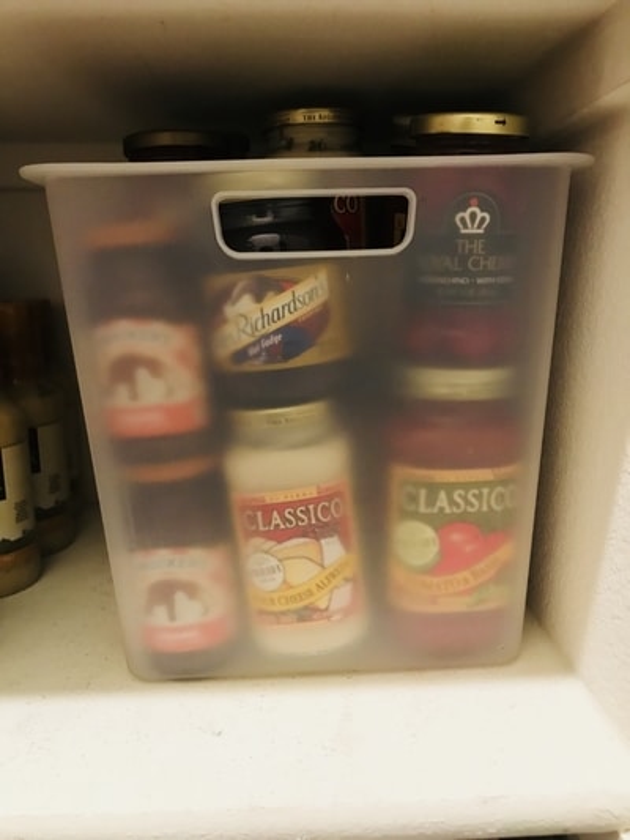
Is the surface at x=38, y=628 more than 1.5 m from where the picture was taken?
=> nope
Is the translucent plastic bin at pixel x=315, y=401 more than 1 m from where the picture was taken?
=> nope
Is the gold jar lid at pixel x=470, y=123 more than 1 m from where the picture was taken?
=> nope
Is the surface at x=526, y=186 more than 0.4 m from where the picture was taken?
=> yep
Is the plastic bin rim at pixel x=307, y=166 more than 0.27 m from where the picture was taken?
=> yep
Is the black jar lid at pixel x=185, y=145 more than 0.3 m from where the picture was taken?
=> yep
